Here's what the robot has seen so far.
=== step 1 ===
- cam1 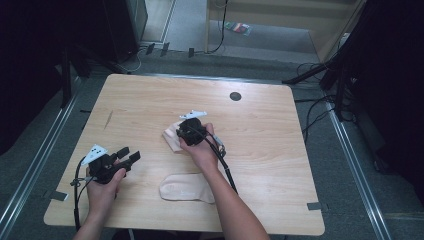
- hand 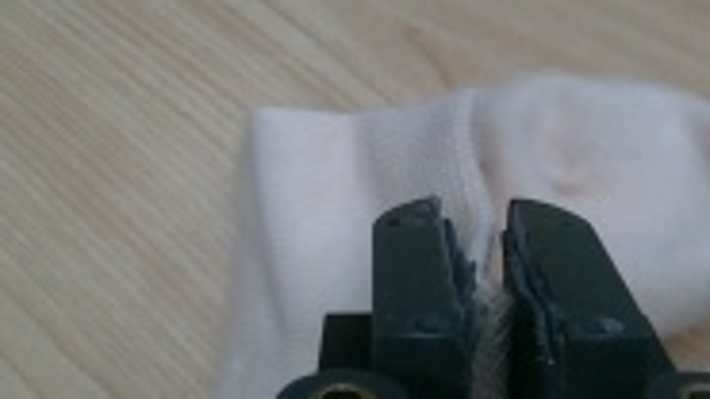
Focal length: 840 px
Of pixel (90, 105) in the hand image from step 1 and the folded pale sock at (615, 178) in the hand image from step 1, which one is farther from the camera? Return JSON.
{"answer": "pixel (90, 105) in the hand image from step 1"}
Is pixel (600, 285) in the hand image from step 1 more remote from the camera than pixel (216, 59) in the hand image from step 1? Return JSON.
{"answer": false}
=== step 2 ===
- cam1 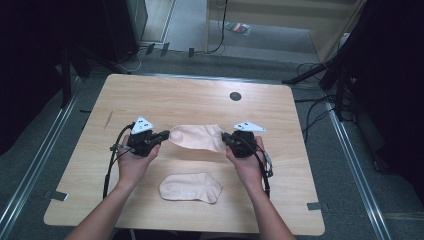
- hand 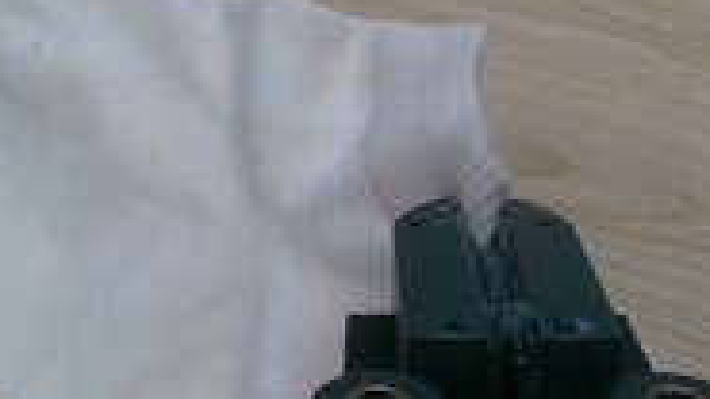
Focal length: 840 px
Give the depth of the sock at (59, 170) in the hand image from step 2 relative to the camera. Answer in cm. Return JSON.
{"answer_cm": 15.2}
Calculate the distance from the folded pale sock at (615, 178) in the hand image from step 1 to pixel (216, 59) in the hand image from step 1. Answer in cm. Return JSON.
{"answer_cm": 9.7}
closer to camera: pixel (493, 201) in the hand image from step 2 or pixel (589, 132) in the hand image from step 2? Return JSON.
{"answer": "pixel (493, 201) in the hand image from step 2"}
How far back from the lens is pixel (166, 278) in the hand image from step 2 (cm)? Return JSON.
{"answer_cm": 13.1}
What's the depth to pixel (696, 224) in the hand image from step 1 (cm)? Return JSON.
{"answer_cm": 13.3}
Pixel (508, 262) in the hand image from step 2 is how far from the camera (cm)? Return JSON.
{"answer_cm": 9.2}
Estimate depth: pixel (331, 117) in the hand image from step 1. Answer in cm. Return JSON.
{"answer_cm": 16.9}
